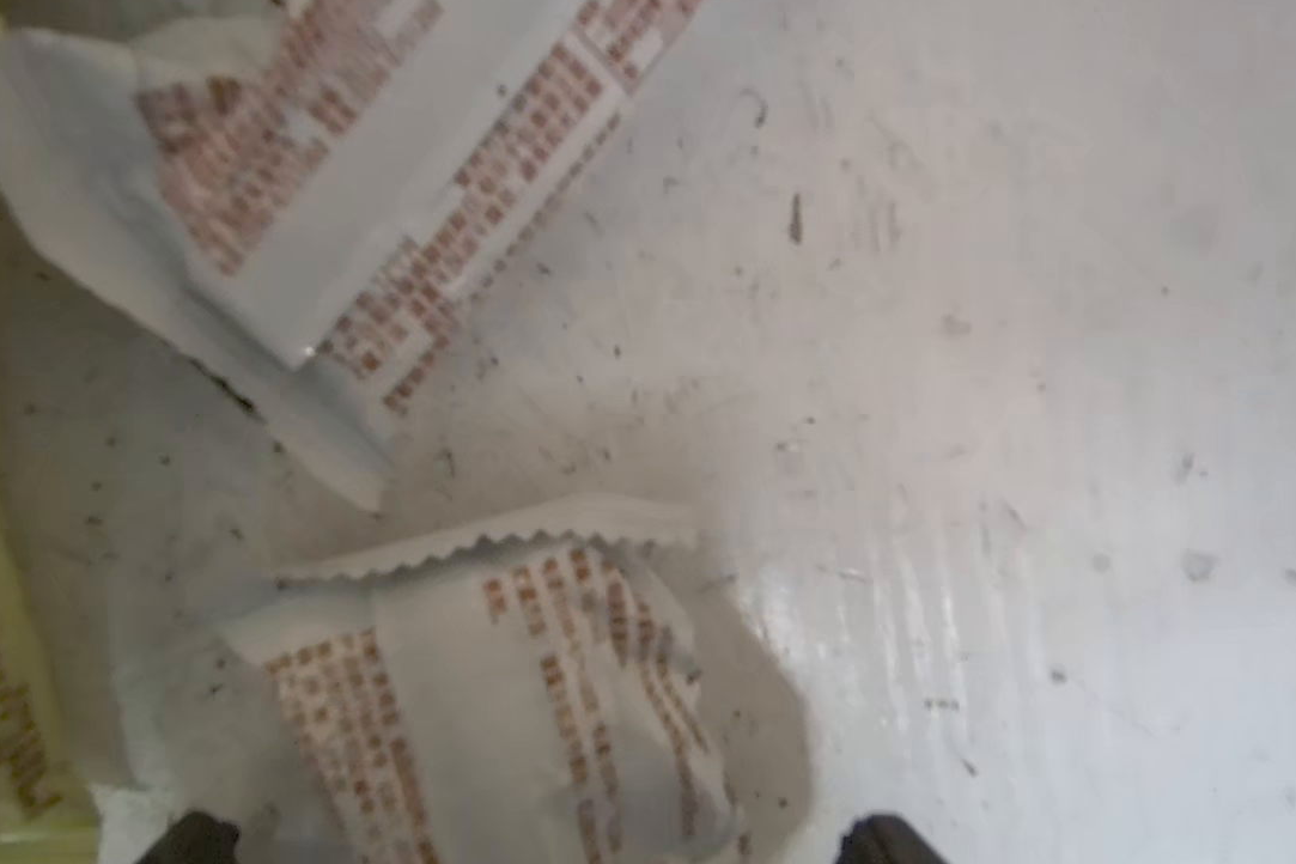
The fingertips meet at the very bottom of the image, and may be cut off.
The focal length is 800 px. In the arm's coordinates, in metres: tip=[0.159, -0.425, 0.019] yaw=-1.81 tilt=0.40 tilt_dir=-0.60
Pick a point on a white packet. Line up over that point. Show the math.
White packet: at (521, 742)
Spot straight below the gripper: (546, 854)
Error right in the image ≈ -0.005 m
Error up in the image ≈ 0.018 m
Image right, in the arm's axes = (cos(yaw), sin(yaw)) = (cos(-1.81), sin(-1.81)) = (-0.237, -0.972)
Image up, in the arm's axes = (-sin(yaw), cos(yaw)) = (0.972, -0.237)
Move = error right · image right + error up · image up = -0.005 · (-0.237, -0.972) + 0.018 · (0.972, -0.237) = (0.019, 0.001) m
Goal = tip + move = (0.159, -0.425) + (0.019, 0.001) = (0.178, -0.424) m
Length of the move = √(0.019² + 0.001²) = 0.019 m
Already lined up (within 0.02 m)? 0.019 < 0.02, so yes
